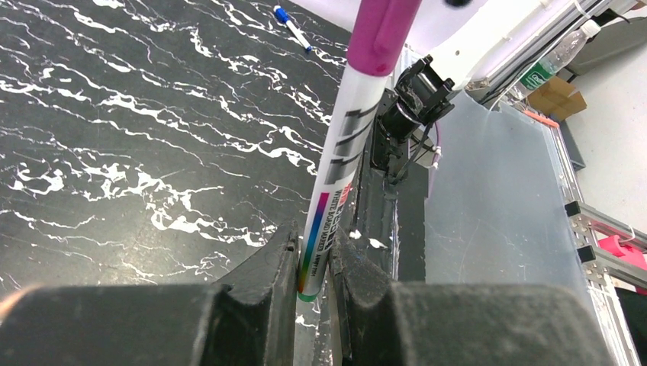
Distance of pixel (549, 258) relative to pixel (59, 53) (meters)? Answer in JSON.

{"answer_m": 0.847}

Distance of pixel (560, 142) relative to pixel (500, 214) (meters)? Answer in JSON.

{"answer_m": 0.430}

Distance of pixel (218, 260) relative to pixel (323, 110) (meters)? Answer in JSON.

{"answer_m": 0.304}

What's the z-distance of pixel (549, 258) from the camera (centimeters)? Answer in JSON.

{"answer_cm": 61.8}

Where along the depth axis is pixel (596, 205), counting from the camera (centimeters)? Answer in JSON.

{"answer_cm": 211.3}

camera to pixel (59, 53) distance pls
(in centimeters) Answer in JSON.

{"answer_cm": 40.7}

